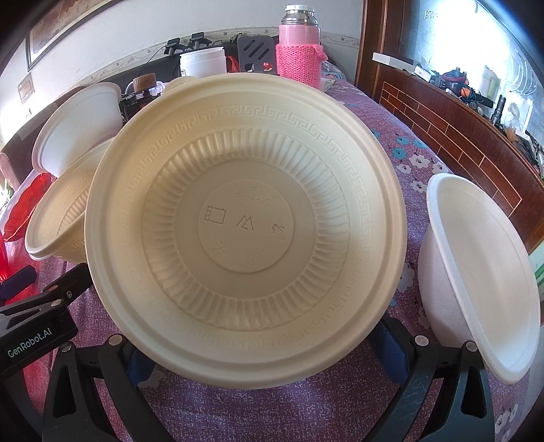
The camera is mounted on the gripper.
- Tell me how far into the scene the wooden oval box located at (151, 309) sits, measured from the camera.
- Not in frame.
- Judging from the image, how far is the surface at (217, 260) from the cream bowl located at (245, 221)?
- 2.1 cm.
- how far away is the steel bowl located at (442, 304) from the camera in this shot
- No steel bowl in view.
